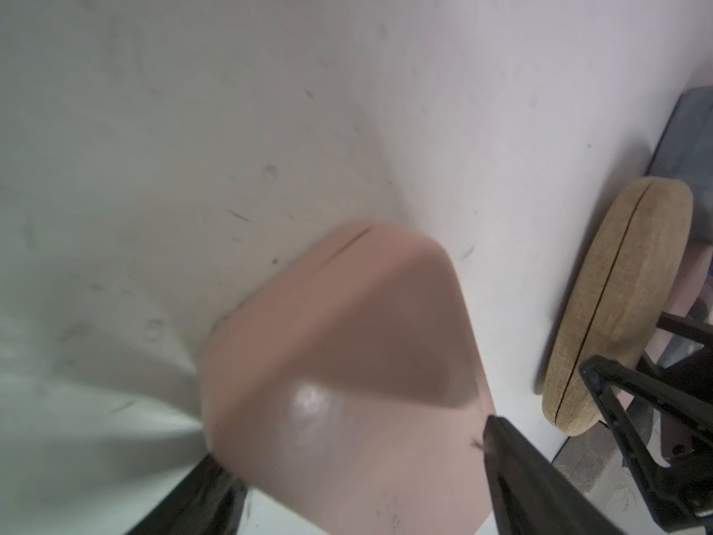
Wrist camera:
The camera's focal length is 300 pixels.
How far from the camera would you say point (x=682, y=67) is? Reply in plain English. Close to 168 millimetres.
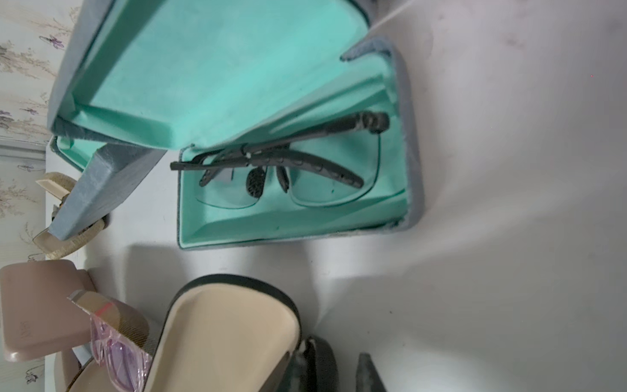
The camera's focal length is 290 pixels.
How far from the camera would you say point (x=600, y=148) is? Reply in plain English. Close to 81 millimetres.
